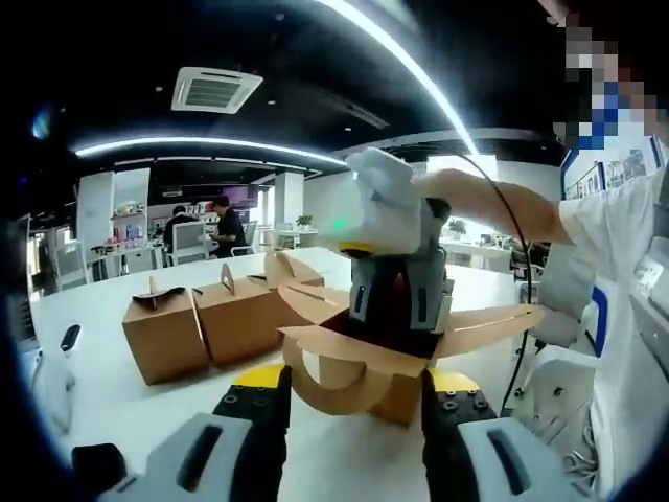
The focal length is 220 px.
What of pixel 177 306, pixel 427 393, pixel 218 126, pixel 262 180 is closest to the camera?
pixel 427 393

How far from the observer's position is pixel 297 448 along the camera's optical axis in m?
0.130

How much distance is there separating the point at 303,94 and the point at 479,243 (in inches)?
113.52

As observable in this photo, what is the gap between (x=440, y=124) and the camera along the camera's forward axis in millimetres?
3051

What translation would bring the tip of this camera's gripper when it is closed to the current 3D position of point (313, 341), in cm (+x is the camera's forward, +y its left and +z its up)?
(1.8, 2.2, 0.2)

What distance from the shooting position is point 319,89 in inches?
84.58

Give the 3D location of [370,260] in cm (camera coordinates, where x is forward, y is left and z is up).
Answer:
(20.5, -1.9, 0.8)

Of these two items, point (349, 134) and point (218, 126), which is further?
point (349, 134)

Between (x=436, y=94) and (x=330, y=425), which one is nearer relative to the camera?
(x=330, y=425)

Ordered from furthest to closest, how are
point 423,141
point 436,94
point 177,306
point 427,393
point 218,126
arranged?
point 423,141 > point 218,126 > point 436,94 > point 177,306 > point 427,393

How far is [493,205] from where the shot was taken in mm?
214

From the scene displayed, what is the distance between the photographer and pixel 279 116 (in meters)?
2.766

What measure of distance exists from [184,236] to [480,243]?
327.0 cm

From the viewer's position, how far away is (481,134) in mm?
2705

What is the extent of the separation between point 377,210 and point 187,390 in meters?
0.262

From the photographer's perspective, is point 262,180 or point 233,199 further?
point 262,180

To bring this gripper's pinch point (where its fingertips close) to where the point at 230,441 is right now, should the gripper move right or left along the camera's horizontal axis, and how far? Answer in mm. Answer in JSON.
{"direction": "left", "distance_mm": 33}

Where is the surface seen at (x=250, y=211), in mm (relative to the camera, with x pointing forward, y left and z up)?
(3134, 1568, 903)

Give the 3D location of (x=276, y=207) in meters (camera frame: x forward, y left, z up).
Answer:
(5.570, 1.990, 1.666)

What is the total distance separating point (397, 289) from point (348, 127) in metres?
4.119

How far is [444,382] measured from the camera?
8.7 cm

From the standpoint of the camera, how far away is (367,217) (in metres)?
0.137

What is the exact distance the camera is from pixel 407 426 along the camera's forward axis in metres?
0.154

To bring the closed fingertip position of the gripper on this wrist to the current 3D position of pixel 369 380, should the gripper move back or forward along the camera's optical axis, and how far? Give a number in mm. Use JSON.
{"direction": "back", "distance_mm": 20}

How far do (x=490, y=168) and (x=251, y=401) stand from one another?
473.1 cm

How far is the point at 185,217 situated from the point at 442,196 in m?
2.830

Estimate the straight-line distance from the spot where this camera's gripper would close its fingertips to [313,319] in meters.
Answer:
0.076
